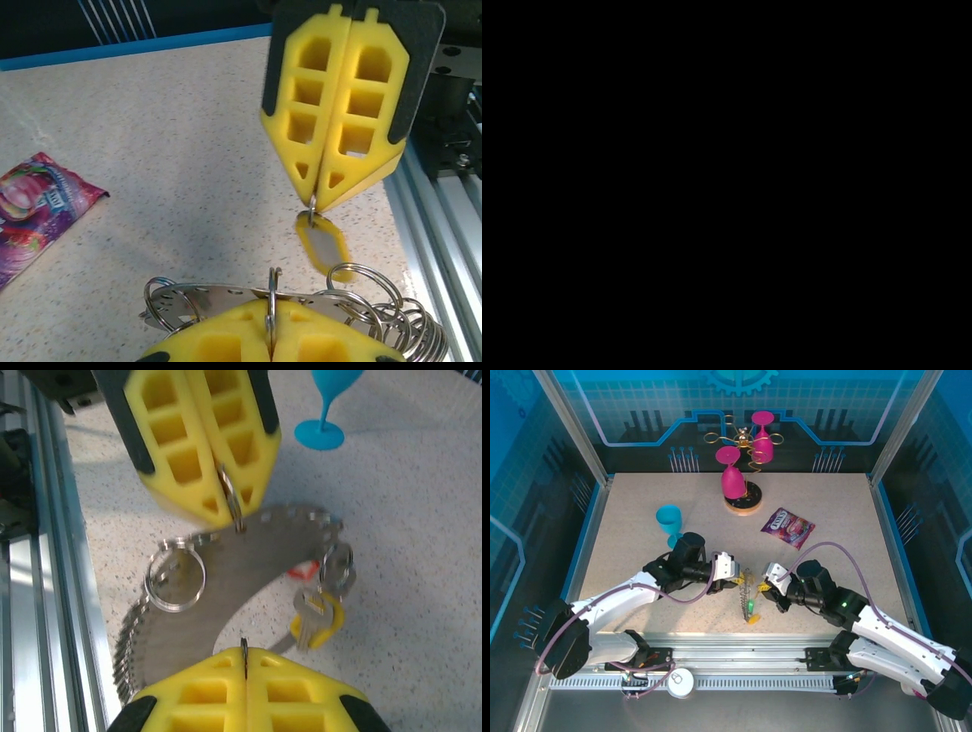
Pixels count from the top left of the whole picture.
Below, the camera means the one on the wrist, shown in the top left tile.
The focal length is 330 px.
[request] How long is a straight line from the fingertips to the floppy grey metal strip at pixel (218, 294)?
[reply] roughly 21 mm
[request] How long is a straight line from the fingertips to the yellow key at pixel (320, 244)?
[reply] roughly 46 mm
